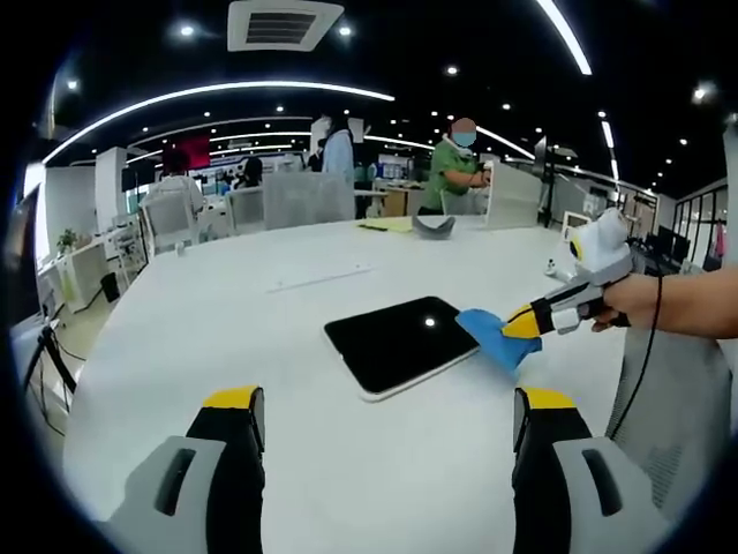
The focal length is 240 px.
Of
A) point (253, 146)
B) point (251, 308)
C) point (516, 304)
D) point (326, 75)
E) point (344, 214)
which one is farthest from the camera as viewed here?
point (253, 146)

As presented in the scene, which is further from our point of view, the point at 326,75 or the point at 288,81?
the point at 326,75

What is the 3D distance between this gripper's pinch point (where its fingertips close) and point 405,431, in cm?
13.8

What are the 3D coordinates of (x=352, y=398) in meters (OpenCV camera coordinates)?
(-0.034, 0.131, 0.253)

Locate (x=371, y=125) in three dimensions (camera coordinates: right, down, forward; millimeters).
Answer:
(-280, -4159, 5537)

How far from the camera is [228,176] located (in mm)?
4909

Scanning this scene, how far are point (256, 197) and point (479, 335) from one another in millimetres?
1804

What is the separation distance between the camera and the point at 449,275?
1.932 ft

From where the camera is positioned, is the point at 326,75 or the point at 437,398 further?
the point at 326,75

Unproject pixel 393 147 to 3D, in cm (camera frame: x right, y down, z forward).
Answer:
(29.3, -348.7, 564.9)

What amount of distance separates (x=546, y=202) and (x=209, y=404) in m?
2.325

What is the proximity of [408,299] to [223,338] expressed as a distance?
342mm

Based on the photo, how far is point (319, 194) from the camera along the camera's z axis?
43.67 inches

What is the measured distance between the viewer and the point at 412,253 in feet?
2.400

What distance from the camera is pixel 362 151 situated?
3.882 meters

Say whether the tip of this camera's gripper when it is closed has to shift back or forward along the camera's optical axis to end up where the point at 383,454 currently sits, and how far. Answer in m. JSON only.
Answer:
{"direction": "forward", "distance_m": 0.066}

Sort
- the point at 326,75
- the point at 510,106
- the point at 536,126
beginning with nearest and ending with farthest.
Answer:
the point at 326,75 < the point at 510,106 < the point at 536,126

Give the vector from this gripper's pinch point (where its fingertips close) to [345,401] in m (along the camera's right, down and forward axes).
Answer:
(-0.039, 0.082, 0.125)

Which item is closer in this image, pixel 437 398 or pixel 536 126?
pixel 437 398

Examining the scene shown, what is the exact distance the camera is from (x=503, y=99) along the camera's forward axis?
3.196m

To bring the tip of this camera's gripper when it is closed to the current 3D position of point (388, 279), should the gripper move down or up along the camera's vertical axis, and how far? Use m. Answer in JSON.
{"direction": "up", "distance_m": 0.056}

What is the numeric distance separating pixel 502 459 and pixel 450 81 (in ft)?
15.877

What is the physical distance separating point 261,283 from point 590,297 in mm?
587

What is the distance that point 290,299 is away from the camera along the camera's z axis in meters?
0.448

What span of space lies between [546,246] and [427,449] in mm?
1149

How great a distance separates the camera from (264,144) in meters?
5.275

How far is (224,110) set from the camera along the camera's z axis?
3405mm
